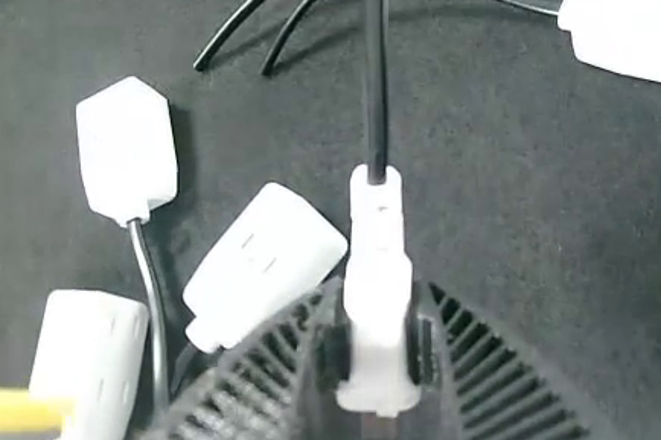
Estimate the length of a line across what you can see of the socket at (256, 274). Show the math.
Real size ≈ 5.7 cm
Opposite edges: (194, 345), (314, 209)
Size in pixels = √((314 − 194)² + (345 − 209)²) = 181 px
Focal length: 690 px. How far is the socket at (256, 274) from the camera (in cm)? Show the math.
Distance from the camera = focal length × real size ÷ size in pixels = 690 × 5.7 ÷ 181 = 21.7 cm
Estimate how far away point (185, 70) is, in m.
0.279
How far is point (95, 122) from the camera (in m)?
0.257
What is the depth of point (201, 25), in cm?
28.5
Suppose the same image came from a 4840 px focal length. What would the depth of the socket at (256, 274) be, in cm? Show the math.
Distance from the camera = focal length × real size ÷ size in pixels = 4840 × 5.7 ÷ 181 = 152.4 cm
